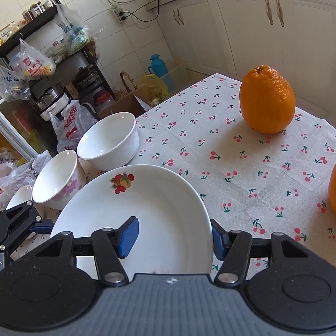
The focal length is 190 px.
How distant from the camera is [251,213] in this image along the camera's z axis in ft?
0.61

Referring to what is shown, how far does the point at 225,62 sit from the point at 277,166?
117.5 cm

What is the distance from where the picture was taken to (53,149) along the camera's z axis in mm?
1308

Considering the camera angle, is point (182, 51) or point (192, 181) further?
point (182, 51)

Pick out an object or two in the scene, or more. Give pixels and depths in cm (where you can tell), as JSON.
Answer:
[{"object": "cherry-print tablecloth", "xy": [230, 165], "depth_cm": 23.6}, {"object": "plate", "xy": [161, 224], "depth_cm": 15.5}, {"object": "pink-flowered bowl", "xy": [58, 181], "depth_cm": 32.4}, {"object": "shelf rack", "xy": [24, 33]}]

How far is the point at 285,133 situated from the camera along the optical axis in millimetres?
234

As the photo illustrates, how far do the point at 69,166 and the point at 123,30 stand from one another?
159.1 cm

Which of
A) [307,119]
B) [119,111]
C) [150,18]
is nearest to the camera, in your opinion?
[307,119]

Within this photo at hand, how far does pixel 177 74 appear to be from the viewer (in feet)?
5.10

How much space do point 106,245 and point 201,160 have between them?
0.661ft

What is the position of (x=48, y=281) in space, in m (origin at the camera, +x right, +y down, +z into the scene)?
(-0.040, 0.037, 0.046)

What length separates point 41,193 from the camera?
28.5 centimetres

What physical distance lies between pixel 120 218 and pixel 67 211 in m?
0.06

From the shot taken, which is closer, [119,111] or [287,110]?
[287,110]

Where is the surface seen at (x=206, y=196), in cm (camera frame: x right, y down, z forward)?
(4.5, 3.3, 22.1)

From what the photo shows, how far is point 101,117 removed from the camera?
1.05 meters

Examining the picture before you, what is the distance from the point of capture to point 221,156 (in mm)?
251

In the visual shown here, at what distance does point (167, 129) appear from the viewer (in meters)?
0.33
